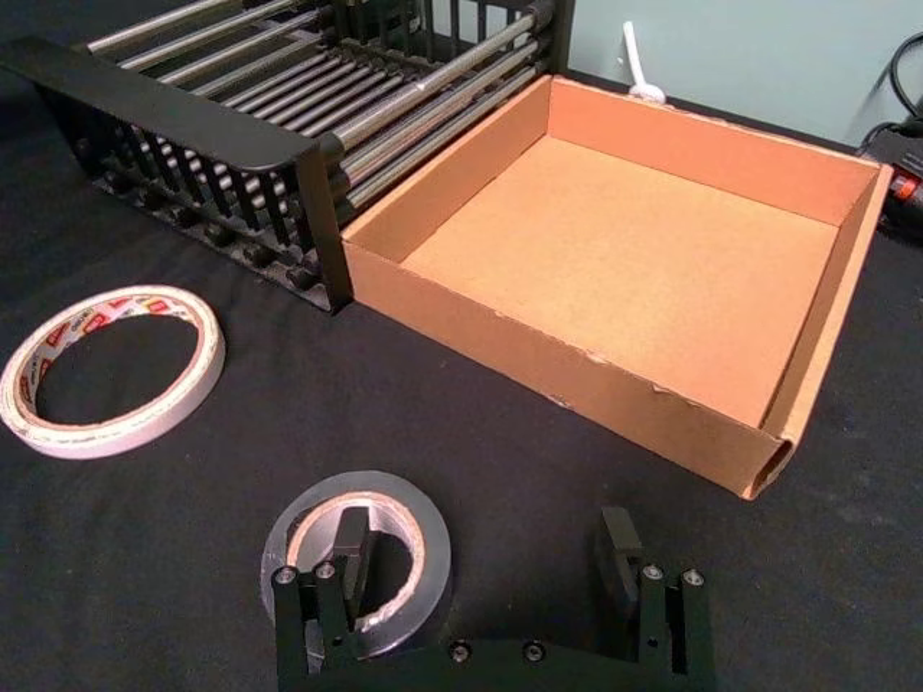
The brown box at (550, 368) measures 19.9cm across.
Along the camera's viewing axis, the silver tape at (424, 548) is 18.9cm out.
